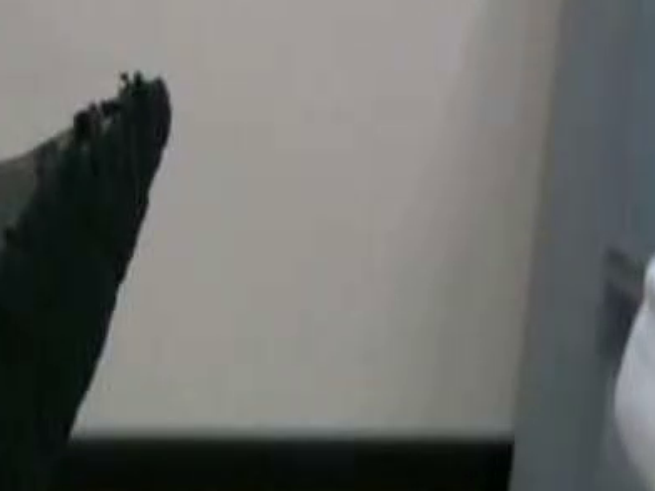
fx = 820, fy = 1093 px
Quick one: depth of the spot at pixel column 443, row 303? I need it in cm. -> About 77.6cm.
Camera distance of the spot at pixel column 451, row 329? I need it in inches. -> About 30.9in.
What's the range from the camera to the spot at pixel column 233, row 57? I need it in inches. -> About 27.5in.
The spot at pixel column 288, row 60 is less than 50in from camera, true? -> Yes.
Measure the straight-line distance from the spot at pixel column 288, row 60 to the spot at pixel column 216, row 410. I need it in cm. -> About 24.8cm.
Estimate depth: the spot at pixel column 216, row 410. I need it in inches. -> About 30.6in.
